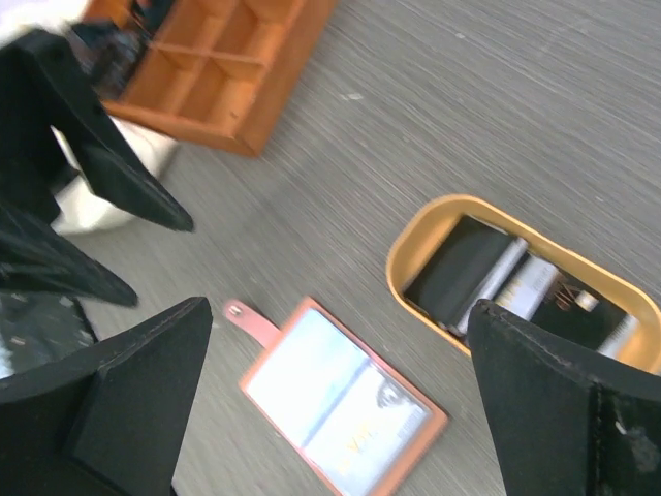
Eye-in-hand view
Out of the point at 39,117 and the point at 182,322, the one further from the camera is the point at 39,117.
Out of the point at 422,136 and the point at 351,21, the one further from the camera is the point at 351,21.
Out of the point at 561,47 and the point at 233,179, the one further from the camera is the point at 233,179.
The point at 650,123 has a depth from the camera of 35 cm.
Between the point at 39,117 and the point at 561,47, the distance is 42 cm.
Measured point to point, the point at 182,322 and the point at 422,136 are 35 cm apart.
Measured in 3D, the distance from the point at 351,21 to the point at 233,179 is 22 cm.
